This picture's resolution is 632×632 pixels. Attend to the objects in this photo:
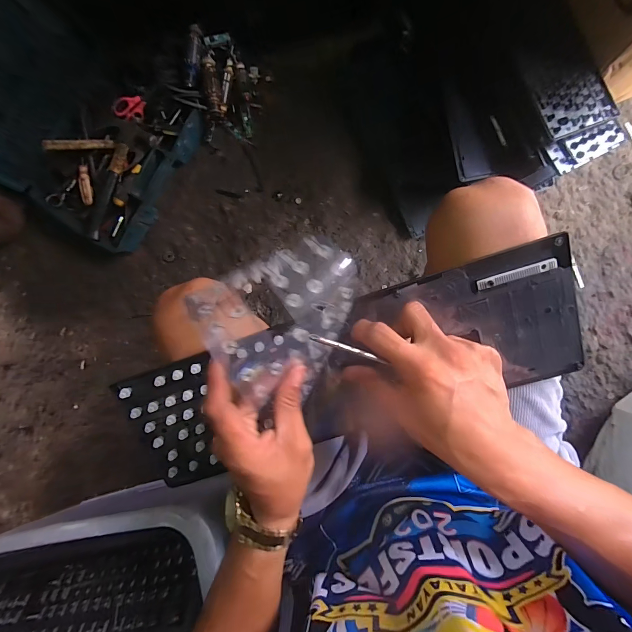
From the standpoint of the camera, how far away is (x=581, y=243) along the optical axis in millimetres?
708

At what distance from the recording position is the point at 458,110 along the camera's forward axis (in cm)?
59.6

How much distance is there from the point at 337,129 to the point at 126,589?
0.934 metres

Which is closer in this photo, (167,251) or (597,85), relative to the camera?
(597,85)

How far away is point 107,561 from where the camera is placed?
0.479 metres

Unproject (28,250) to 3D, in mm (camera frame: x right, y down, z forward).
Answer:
(-788, -180, 869)

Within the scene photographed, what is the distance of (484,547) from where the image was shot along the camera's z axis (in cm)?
28.5

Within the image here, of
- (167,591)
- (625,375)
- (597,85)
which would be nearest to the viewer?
(167,591)

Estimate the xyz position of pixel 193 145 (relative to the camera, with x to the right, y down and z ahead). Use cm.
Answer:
(-29.3, -40.7, 75.7)

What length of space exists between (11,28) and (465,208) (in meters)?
0.980

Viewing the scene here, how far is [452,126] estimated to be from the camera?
23.19 inches

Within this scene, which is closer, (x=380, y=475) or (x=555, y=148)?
(x=380, y=475)

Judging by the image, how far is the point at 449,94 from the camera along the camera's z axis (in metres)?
0.601

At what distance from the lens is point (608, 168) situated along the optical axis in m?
0.685

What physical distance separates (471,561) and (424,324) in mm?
207

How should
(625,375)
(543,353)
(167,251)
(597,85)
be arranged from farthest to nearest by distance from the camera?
(167,251)
(625,375)
(597,85)
(543,353)

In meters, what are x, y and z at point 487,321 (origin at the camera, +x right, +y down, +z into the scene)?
(0.153, 0.005, 0.283)

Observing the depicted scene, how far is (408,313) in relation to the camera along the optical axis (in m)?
0.260

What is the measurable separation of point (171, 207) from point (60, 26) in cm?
41.9

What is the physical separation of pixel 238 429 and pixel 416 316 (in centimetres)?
16.0

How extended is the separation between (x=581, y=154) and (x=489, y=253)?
0.440 meters

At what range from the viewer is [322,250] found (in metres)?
0.244

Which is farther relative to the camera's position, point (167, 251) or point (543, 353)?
point (167, 251)
